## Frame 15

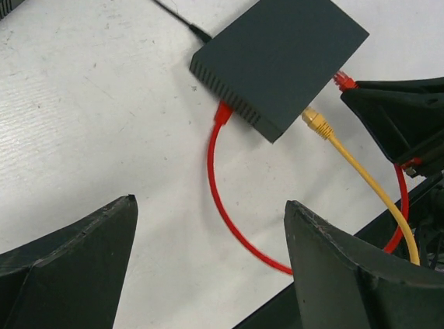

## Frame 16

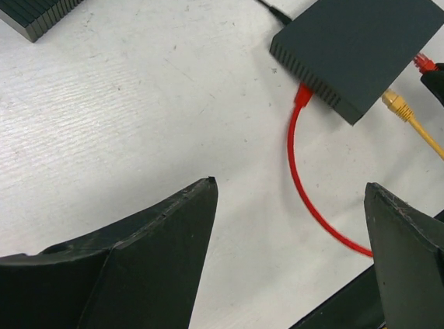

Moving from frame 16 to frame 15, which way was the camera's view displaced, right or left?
Right.
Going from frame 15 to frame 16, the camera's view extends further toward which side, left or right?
Left.
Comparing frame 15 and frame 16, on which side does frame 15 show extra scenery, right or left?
Right.
